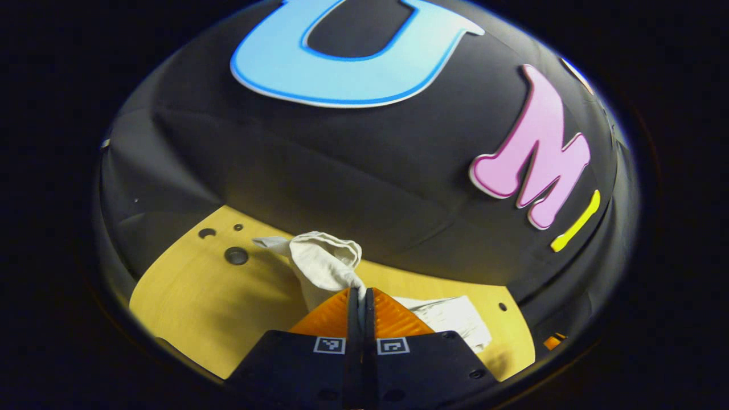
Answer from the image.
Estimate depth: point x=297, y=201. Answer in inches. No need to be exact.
Around 12 inches
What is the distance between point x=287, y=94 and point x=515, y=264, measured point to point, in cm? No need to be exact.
Around 72 centimeters
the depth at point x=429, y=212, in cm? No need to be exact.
Around 29 centimeters
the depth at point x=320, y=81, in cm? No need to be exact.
Around 16 centimeters
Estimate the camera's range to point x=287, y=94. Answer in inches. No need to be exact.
Around 6 inches
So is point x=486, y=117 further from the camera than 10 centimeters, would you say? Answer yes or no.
Yes
